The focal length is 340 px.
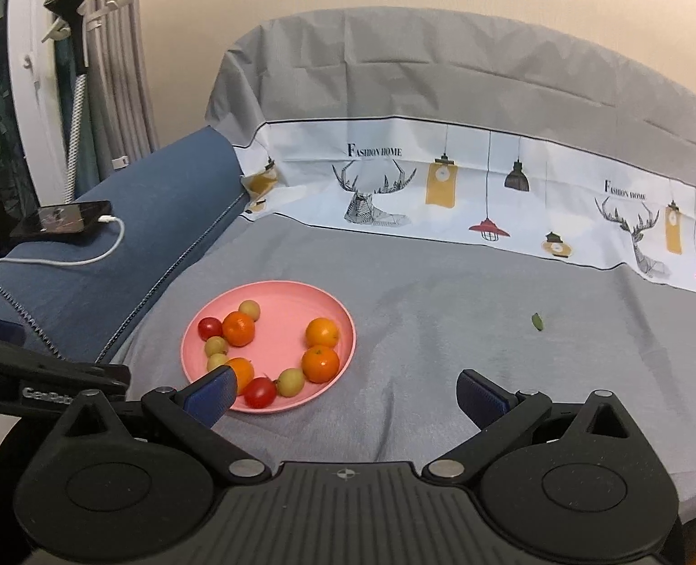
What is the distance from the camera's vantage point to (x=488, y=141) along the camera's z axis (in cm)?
62.9

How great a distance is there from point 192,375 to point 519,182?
700 millimetres

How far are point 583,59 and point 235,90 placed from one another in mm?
802

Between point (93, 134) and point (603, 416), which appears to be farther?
point (93, 134)

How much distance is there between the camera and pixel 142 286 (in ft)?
1.295

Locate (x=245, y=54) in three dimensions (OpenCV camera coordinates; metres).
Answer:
(-0.233, -0.521, 0.620)

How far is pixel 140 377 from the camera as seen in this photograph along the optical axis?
32.1cm

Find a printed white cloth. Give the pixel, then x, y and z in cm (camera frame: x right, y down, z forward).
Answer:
(441,200), at (19.3, -16.9, 66.7)

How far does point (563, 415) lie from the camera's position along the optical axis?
7.4cm

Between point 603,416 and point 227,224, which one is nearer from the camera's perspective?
point 603,416

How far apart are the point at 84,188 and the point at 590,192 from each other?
50.00 inches

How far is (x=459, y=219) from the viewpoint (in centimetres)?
62.5

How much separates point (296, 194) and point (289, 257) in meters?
0.229

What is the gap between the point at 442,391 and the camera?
33.1 cm

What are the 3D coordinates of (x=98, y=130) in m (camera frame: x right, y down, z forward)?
(-0.667, -0.413, 0.659)

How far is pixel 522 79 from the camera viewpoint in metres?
0.563

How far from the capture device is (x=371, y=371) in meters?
0.358

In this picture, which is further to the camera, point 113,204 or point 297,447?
point 113,204

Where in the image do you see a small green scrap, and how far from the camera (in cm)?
(537, 321), 41.1 cm
